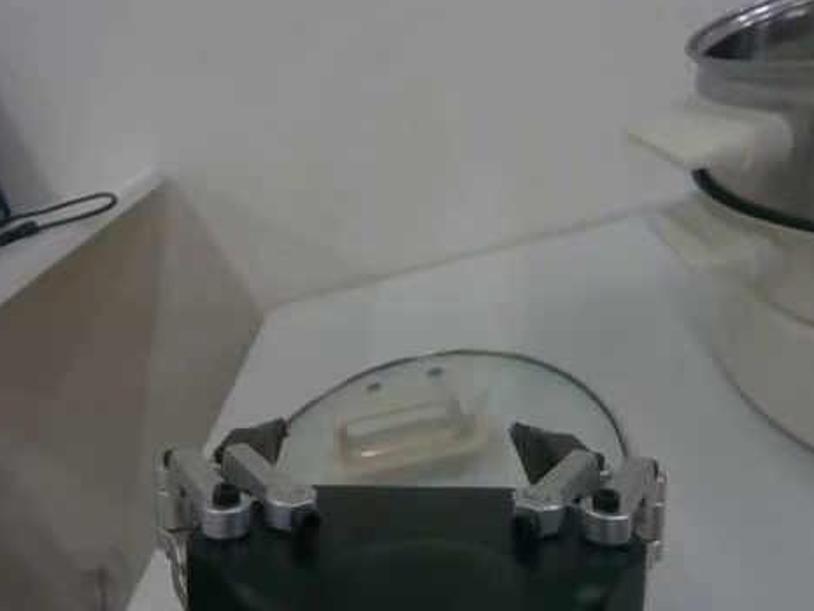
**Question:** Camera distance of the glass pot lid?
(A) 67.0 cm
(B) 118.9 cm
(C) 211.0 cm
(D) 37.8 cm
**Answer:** (D) 37.8 cm

